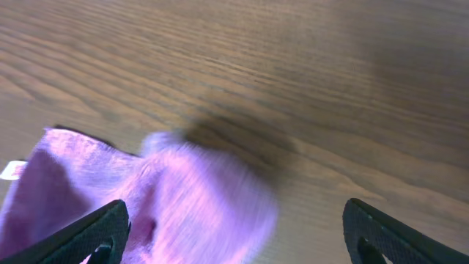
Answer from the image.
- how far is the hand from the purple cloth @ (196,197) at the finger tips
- 0.136 m from the fingertips.
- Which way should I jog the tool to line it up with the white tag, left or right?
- Pretty sure it's left.
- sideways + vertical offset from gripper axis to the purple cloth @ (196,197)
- The gripper should go 0.035 m left and 0.078 m down.
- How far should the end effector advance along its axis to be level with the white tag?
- Close to 0.135 m.
